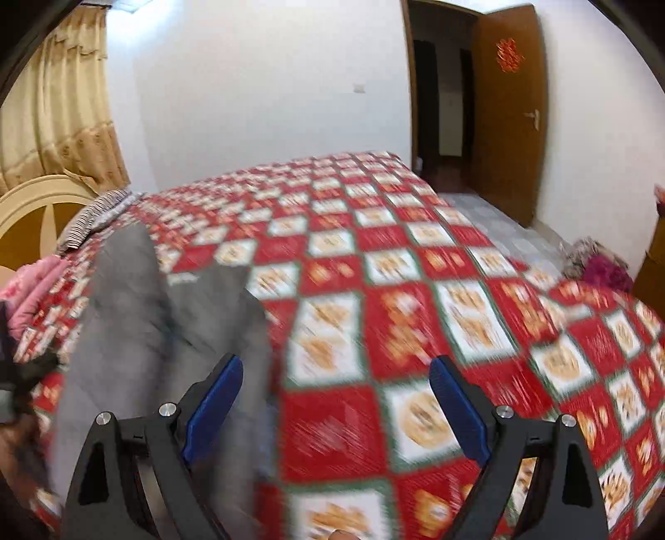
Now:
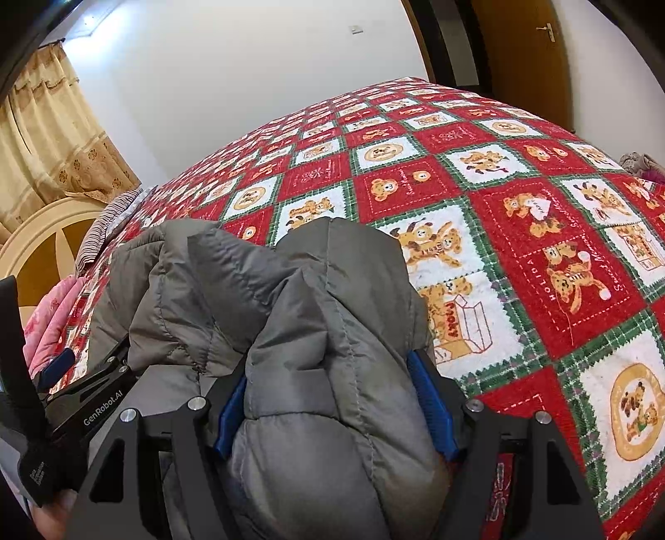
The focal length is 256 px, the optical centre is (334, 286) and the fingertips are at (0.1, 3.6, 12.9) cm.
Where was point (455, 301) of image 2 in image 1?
[332, 346]
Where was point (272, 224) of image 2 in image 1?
[247, 281]
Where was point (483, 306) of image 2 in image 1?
[345, 351]
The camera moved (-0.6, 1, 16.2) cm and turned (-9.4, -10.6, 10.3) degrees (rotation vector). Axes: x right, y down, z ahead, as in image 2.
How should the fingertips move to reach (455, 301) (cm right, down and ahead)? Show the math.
Match in image 1: (332, 346)
Lens distortion: too large to triangulate
Depth by eye ≈ 13.2 cm
Right of the camera ≈ 6.8 cm
Down from the camera ≈ 0.9 cm
Offset = (right, down, depth) - fingertips = (6.8, 0.9, 13.2) - (0.1, 3.6, 12.9) = (6.7, -2.7, 0.3) cm
Would the fingertips close on that exact spot? no
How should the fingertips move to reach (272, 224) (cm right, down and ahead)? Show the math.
Match in image 1: (247, 281)
Lens distortion: too large to triangulate
Depth by eye ≈ 26.9 cm
Right of the camera ≈ -6.8 cm
Down from the camera ≈ -6.8 cm
Offset = (right, down, depth) - fingertips = (-6.8, -6.8, 26.9) - (0.1, 3.6, 12.9) = (-6.9, -10.4, 14.0) cm
Would the fingertips close on that exact spot? no
